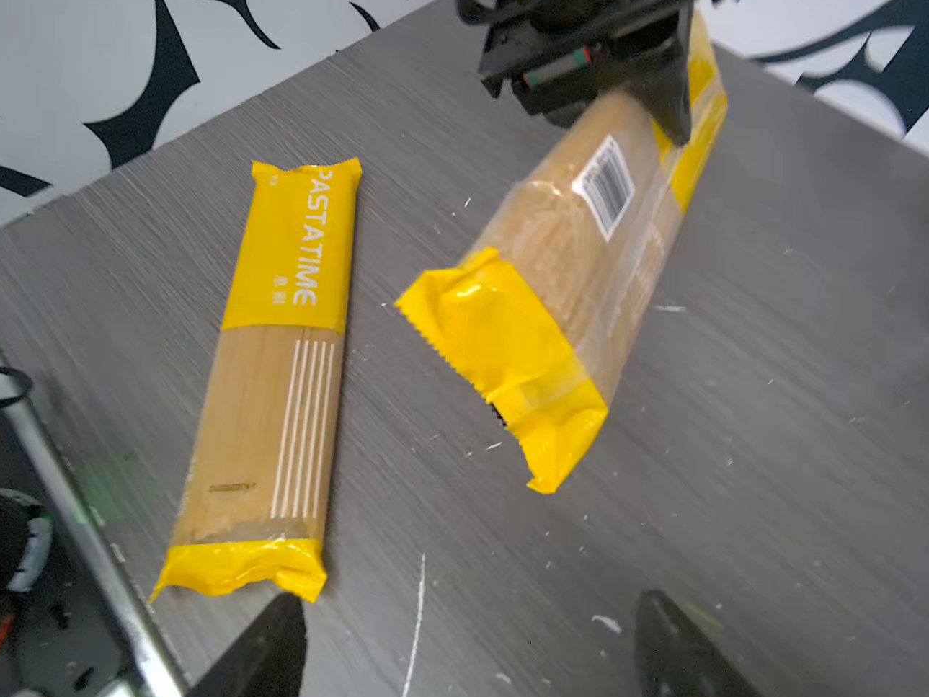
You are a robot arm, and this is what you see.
Which way, leftward or rightward in the camera's view, must the PASTATIME packet located at [284, 364] be slid to knock into the barcoded yellow-ended spaghetti packet located at [566, 259]?
Answer:
Rightward.
Is a leftward sweep from the image centre the one that risks meeting the PASTATIME packet located at [284, 364]?
Answer:
Yes.
In the OpenGL convention, where the camera looks down the negative z axis, which object has a z value nearer to zero, the PASTATIME packet located at [284, 364] or the barcoded yellow-ended spaghetti packet located at [566, 259]?
Answer:
The barcoded yellow-ended spaghetti packet.
If pixel size alone were used to judge real size, would that method underestimate or overestimate the barcoded yellow-ended spaghetti packet located at [566, 259] relative to the PASTATIME packet located at [284, 364]?
Answer:
Overestimate.
